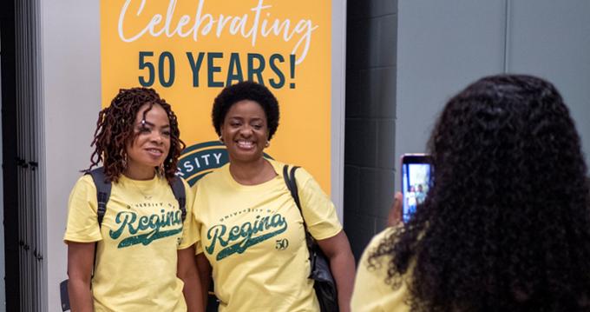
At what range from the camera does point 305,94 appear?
3.42 meters

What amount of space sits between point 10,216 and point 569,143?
3725mm

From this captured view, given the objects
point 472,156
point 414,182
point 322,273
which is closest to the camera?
point 472,156

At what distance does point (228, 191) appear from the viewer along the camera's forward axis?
8.68ft

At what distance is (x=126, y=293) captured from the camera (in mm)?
2383

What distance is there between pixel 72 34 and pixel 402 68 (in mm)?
1641

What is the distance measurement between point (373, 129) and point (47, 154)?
1737 mm

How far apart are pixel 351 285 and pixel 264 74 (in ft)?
3.63

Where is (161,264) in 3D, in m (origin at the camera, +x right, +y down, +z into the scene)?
(-0.46, 0.37, 2.44)

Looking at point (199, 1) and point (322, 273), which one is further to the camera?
point (199, 1)

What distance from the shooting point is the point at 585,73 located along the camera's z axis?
13.5 feet

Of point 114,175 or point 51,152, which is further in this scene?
point 51,152

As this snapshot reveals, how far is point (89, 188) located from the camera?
7.78 ft

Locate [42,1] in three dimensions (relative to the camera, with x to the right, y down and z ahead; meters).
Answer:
(-1.01, -0.62, 2.85)

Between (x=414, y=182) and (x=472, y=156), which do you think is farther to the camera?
(x=414, y=182)

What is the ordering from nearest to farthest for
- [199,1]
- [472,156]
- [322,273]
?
[472,156] < [322,273] < [199,1]

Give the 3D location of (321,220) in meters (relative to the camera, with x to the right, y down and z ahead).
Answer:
(0.10, 0.24, 2.67)

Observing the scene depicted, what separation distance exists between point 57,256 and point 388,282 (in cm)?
201

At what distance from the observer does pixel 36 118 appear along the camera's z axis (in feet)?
9.73

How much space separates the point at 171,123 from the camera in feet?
8.53

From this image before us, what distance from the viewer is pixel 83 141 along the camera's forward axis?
2.95 meters

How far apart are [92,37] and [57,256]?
916 millimetres

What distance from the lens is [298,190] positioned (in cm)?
267
